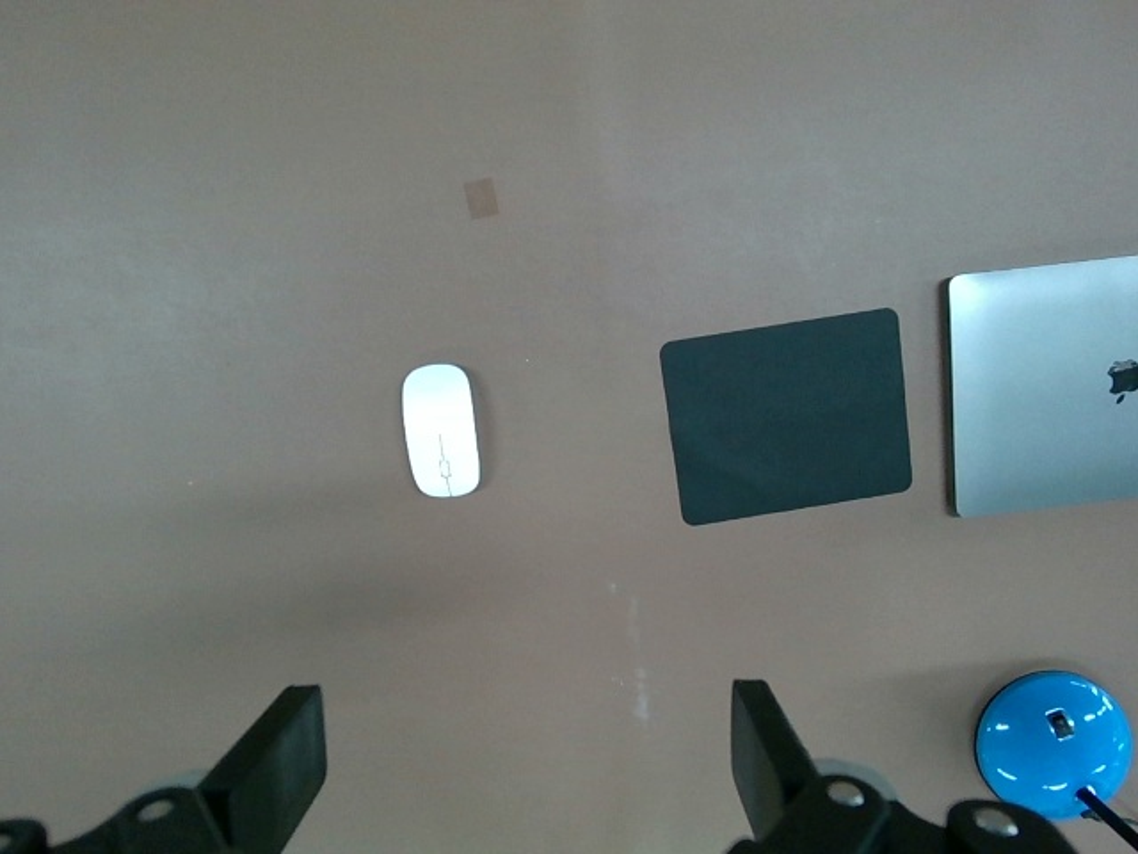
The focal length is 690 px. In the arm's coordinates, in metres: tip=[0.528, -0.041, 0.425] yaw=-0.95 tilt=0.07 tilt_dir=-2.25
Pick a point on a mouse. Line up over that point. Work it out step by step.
Mouse: at (441, 431)
Where the gripper would land: (553, 429)
Gap right in the picture ~ -0.093 m
Gap up in the picture ~ 0.002 m
Picture right, in the arm's axes = (cos(yaw), sin(yaw)) = (cos(-0.95), sin(-0.95)) = (0.582, -0.813)
Picture up, in the arm's axes = (-sin(yaw), cos(yaw)) = (0.813, 0.582)
Move = gap right * picture right + gap up * picture up = -0.093 * (0.582, -0.813) + 0.002 * (0.813, 0.582) = (-0.052, 0.077) m
Goal = tip + move = (0.528, -0.041) + (-0.052, 0.077) = (0.476, 0.036) m
Distance to move = sqrt((-0.052)**2 + 0.077**2) = 0.093 m
Lined up before the move (within 0.02 m)? 0.093 >= 0.02, so no
